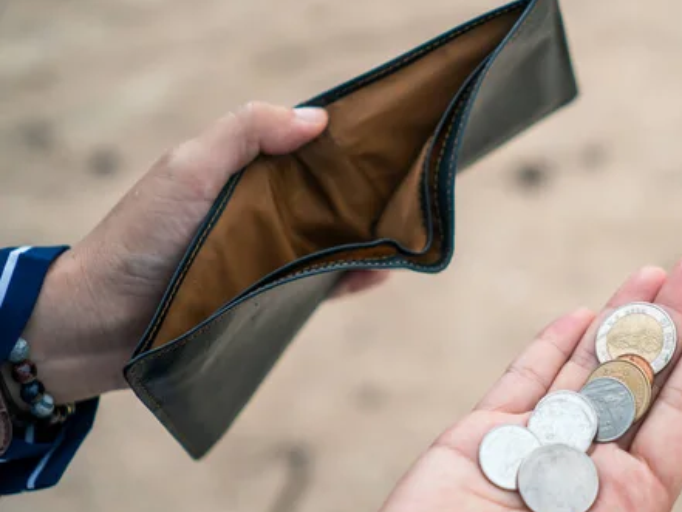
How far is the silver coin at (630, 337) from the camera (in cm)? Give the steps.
Edges: (595, 337), (677, 337)
Real size ≈ 2.5 cm
Apparent size = 677 - 595 = 82 px
Focal length ≈ 1620 px
Depth = focal length × real size / apparent size = 1620 × 2.5 / 82 = 49.4 cm
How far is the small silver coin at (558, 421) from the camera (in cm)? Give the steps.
Edges: (527, 421), (598, 421)
Real size ≈ 2.1 cm
Apparent size = 598 - 527 = 71 px
Depth = focal length × real size / apparent size = 1620 × 2.1 / 71 = 47.9 cm
